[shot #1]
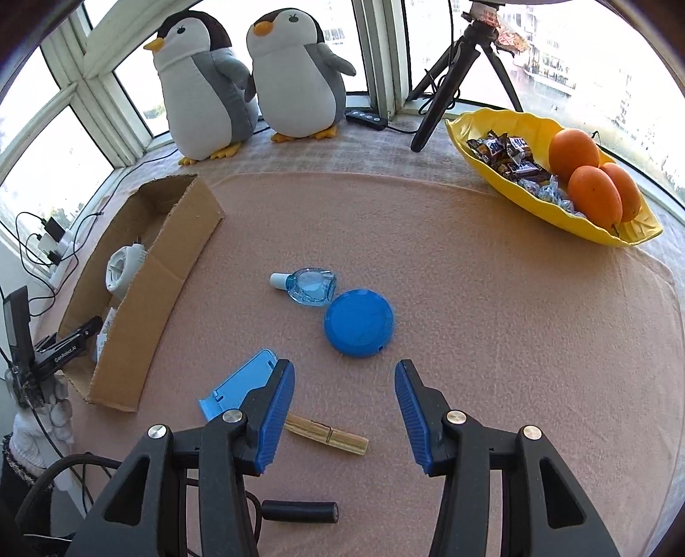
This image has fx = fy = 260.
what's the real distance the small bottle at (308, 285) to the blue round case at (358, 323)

about 49mm

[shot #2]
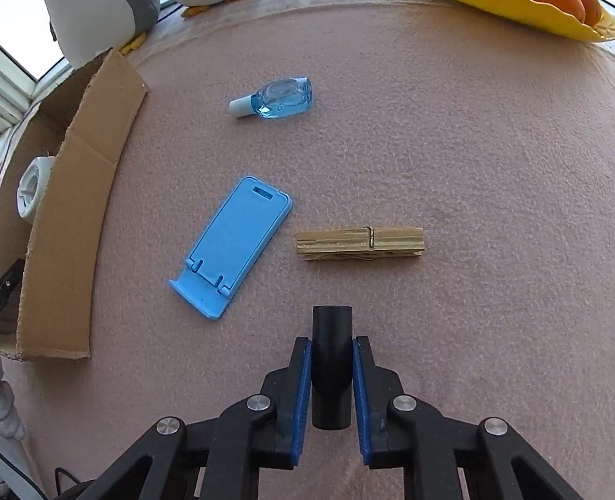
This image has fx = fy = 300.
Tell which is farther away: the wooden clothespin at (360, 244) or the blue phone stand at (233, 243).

the blue phone stand

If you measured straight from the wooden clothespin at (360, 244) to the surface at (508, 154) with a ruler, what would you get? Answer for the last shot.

about 111mm

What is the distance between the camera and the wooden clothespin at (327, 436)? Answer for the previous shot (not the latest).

about 152mm

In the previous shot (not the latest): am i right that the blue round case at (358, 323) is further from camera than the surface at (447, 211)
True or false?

false

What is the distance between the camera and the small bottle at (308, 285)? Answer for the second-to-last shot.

about 201mm

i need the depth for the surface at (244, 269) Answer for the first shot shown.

about 239mm

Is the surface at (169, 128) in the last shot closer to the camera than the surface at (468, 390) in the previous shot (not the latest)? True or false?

false

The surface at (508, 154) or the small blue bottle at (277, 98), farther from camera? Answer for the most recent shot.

the small blue bottle at (277, 98)

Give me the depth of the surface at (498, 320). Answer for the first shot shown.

about 177mm

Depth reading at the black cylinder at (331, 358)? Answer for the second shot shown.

about 110mm

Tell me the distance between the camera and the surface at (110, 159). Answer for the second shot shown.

about 193mm

